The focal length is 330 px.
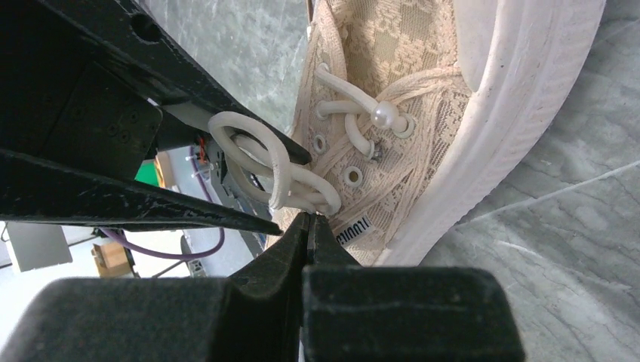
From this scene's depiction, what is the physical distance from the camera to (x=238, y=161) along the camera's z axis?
0.437ft

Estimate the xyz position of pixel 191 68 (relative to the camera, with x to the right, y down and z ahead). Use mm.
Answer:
(-47, -39, 115)

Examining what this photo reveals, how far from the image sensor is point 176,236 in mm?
2500

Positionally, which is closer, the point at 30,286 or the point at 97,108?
the point at 97,108

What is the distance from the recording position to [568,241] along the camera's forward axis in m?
0.124

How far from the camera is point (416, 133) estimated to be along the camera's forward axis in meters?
0.111

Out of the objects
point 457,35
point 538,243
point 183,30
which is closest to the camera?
point 457,35

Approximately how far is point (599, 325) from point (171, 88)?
0.593 ft

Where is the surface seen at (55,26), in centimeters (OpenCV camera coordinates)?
(-8.1, -4.6, 9.7)

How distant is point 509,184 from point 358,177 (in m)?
0.065

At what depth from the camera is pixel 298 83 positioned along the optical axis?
24.5 centimetres

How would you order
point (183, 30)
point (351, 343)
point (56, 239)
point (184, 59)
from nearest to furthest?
point (351, 343) < point (184, 59) < point (183, 30) < point (56, 239)

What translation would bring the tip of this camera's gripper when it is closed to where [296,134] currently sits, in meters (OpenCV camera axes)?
(-0.009, -0.041, 0.013)

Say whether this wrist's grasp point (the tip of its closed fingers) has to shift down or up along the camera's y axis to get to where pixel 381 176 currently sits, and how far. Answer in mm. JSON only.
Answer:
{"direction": "up", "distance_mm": 20}

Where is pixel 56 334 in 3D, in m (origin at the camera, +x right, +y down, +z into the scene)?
(-0.025, 0.015, 0.030)

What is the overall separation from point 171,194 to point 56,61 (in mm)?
56

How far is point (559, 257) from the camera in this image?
128 mm

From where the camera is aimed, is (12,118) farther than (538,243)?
No

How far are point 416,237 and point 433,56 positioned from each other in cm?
7.4

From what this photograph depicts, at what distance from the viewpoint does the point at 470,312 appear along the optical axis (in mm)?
31

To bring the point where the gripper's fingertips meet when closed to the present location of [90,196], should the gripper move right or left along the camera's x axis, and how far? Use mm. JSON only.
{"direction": "left", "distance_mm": 67}

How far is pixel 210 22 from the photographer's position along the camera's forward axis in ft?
1.158

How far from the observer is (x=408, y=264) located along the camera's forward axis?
173 mm

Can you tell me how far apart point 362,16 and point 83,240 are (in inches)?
142.31

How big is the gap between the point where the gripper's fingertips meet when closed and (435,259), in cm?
7.9

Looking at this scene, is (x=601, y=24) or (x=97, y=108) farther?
(x=97, y=108)

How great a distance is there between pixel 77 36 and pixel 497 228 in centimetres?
17.3
